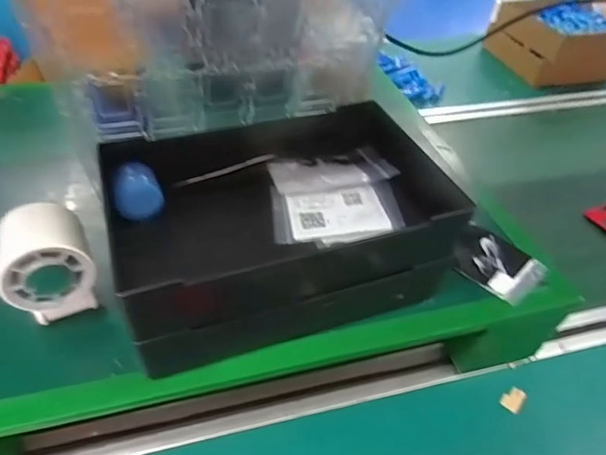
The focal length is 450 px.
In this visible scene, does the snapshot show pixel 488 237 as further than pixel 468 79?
No

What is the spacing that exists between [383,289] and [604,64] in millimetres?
850

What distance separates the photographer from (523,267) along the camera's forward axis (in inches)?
17.47

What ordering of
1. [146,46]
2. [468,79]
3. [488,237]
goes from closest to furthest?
[488,237], [468,79], [146,46]

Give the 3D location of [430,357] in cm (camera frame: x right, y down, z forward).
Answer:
(13.7, 14.0, 50.1)

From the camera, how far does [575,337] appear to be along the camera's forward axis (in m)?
0.531

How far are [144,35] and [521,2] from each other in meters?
0.880

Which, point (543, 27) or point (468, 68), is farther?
point (468, 68)

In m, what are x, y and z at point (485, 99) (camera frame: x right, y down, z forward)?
(0.356, -0.250, 0.911)

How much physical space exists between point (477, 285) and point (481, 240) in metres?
0.062

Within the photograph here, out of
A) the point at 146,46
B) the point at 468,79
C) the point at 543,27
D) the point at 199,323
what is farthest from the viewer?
the point at 146,46

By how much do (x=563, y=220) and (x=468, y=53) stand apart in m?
0.428

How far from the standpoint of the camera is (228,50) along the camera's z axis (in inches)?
46.34

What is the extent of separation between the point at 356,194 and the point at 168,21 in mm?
923

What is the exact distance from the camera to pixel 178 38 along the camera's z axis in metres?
1.140

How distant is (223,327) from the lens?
36.0 cm

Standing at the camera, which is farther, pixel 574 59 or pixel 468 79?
pixel 468 79

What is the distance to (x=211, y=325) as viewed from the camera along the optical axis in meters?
0.356

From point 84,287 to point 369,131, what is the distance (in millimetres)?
295

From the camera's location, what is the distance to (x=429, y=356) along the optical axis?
19.75 inches

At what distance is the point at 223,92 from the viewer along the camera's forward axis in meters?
0.384

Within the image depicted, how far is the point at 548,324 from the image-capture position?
448 millimetres

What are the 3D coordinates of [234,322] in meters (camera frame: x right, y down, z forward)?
(-0.056, 0.077, 0.364)
